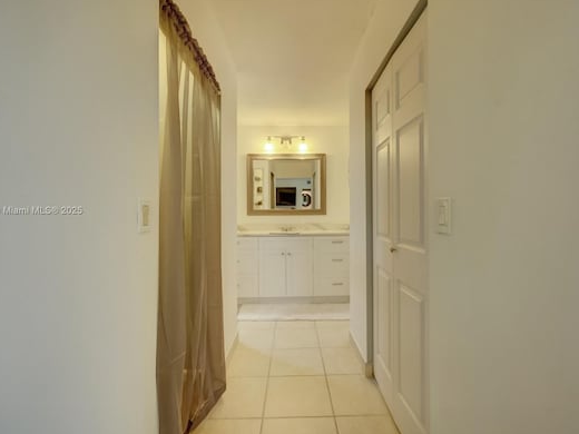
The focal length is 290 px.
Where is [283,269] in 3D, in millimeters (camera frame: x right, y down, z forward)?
(-74, 685, 3762)

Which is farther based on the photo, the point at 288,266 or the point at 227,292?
the point at 288,266

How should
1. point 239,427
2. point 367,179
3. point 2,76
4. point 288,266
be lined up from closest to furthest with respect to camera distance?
point 2,76 < point 239,427 < point 367,179 < point 288,266

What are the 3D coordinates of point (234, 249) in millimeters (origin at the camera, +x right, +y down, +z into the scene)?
(-473, 281, 2505)

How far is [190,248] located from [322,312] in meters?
2.37

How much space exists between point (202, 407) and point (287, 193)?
3.06 metres

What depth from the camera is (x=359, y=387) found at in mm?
1927

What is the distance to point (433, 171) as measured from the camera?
42.0 inches

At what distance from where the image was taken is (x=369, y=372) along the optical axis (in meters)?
2.03

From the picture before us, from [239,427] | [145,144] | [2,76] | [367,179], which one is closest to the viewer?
[2,76]

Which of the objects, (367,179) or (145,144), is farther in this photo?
(367,179)

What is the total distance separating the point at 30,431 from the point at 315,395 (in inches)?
61.7

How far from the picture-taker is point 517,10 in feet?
2.24

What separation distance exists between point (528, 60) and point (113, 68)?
3.53 ft

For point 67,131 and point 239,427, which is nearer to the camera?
point 67,131

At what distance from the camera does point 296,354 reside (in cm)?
241

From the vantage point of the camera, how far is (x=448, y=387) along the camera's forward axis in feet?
3.30

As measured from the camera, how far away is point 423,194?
1.20 metres

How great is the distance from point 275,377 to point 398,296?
113cm

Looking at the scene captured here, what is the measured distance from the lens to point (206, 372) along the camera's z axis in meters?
1.63

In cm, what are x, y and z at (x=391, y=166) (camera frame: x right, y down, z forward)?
(57, -28, 158)

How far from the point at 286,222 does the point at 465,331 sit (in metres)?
3.46

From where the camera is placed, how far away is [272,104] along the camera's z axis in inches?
133
